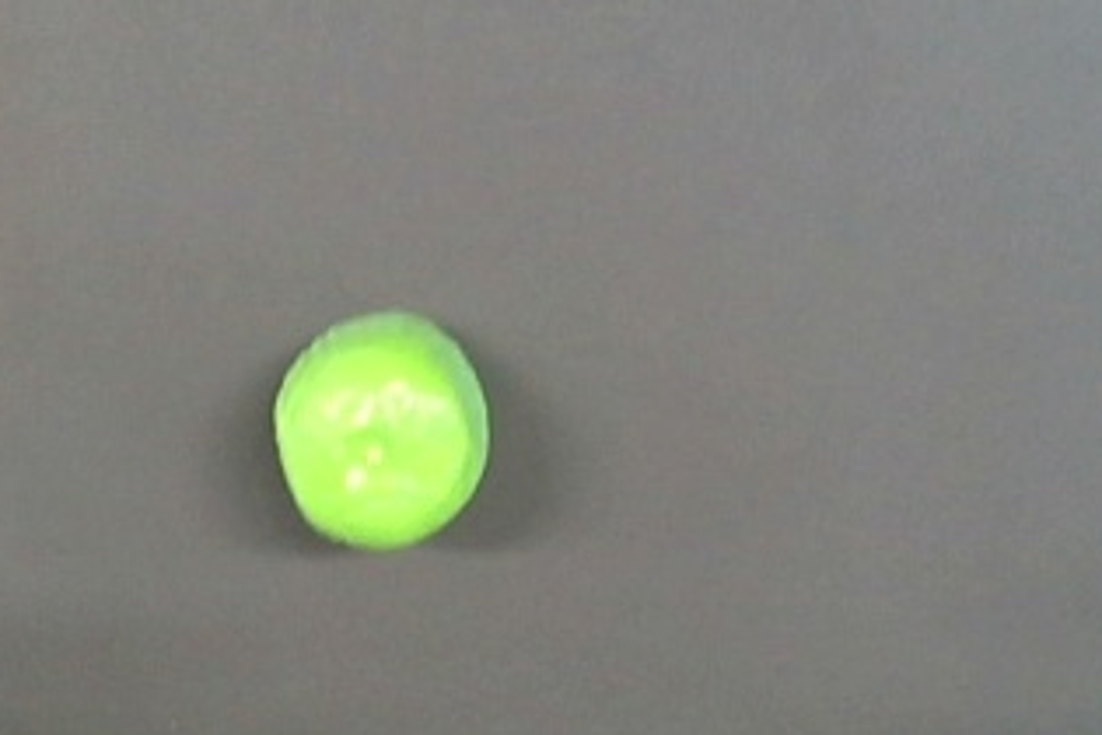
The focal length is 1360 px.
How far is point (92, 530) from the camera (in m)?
0.496
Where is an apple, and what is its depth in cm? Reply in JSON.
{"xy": [383, 432], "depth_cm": 42.2}
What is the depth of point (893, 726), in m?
0.509
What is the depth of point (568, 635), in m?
0.503
